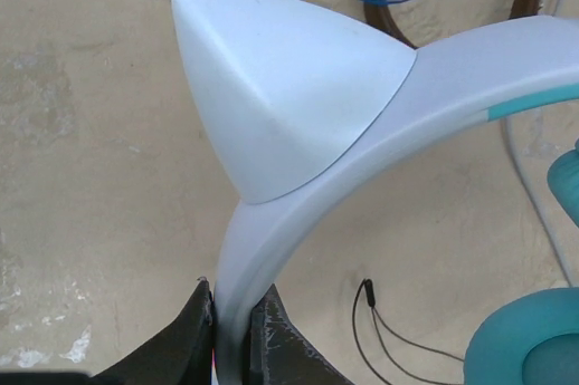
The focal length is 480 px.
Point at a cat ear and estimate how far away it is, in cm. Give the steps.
Pixel: (295, 73)
Opposite edges: (196, 107), (363, 23)
Size in pixels = √((363 - 196)² + (107 - 23)²) = 187 px
Physical size ≈ 4.0 cm
Distance = focal length · physical size / size in pixels = 480 · 4.0 / 187 = 10.3 cm
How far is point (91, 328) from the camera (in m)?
0.37
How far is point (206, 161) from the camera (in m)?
0.39
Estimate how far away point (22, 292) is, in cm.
36.3
